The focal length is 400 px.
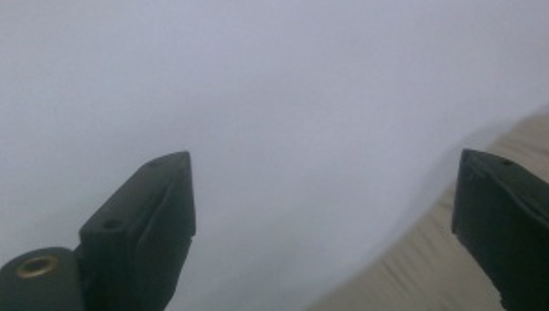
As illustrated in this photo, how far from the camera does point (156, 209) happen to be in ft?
0.264

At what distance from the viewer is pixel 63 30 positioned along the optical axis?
226 millimetres

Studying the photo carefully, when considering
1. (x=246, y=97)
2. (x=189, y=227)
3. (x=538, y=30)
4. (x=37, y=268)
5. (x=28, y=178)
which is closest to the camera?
(x=37, y=268)

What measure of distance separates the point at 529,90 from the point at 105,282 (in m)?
0.251

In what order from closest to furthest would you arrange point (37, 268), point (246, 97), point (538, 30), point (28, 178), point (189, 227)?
1. point (37, 268)
2. point (189, 227)
3. point (28, 178)
4. point (246, 97)
5. point (538, 30)

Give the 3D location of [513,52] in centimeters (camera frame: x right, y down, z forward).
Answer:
(15.7, -6.8, 25.4)

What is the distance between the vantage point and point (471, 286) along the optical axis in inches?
6.10

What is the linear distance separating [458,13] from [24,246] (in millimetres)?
290

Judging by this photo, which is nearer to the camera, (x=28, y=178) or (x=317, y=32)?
(x=28, y=178)

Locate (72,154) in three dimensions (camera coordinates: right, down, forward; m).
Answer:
(-0.089, 0.000, 0.177)

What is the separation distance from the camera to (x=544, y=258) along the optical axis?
6.8 centimetres

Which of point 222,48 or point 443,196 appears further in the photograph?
point 222,48

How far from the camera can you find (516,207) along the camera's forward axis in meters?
0.075

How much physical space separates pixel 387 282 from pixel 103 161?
0.130 metres

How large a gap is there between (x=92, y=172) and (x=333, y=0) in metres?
0.190

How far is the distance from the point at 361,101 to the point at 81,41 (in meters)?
0.158

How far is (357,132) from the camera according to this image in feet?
0.656

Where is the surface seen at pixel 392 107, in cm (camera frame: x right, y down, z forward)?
(6.4, -2.6, 21.3)

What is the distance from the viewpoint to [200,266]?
0.152 meters

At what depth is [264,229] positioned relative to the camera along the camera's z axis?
163 mm

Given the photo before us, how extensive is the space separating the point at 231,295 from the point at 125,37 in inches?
6.26

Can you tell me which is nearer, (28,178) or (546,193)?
(546,193)

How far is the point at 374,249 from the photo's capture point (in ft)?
0.530
